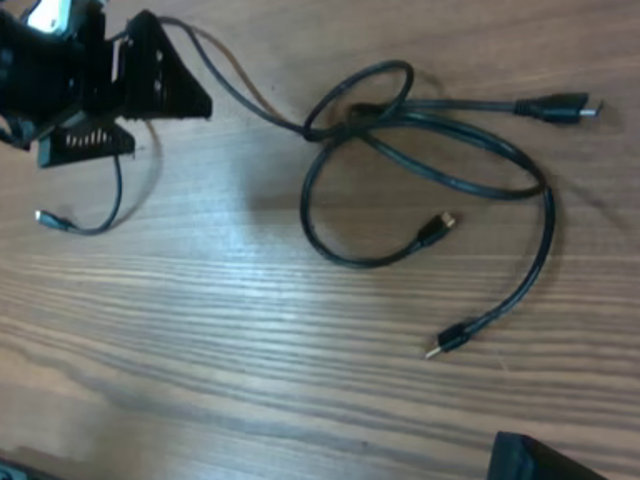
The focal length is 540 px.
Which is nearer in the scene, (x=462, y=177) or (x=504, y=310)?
(x=504, y=310)

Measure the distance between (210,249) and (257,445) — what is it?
0.176 metres

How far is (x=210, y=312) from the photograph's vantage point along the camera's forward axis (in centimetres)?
47.3

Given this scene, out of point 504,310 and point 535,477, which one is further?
point 504,310

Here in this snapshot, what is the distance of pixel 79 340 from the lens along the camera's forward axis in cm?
53.4

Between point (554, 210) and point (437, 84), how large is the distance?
0.425 feet

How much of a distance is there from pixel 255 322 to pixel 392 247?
13.0 centimetres

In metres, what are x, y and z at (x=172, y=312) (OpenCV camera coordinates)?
(-0.138, 0.068, 0.491)

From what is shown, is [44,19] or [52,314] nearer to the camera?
[44,19]

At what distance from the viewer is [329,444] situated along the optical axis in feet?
1.329

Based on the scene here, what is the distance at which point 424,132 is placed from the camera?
42.7cm

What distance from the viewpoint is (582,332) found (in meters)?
0.357

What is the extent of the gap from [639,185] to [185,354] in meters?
0.361

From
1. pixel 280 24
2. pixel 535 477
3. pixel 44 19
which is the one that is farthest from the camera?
pixel 280 24

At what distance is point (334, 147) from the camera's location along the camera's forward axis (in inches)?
17.93

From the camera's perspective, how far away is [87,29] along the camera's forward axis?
30.4 cm

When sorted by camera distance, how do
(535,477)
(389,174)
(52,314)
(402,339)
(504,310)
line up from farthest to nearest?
(52,314)
(389,174)
(402,339)
(504,310)
(535,477)

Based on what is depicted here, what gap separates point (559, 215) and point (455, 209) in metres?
0.065

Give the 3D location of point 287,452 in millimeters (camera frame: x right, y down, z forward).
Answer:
(-26, 166, 417)

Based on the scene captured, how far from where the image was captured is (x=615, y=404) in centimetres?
34.2

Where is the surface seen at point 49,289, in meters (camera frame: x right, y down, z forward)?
(-0.305, 0.055, 0.570)

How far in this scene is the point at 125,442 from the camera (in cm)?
48.3

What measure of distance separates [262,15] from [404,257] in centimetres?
27.6
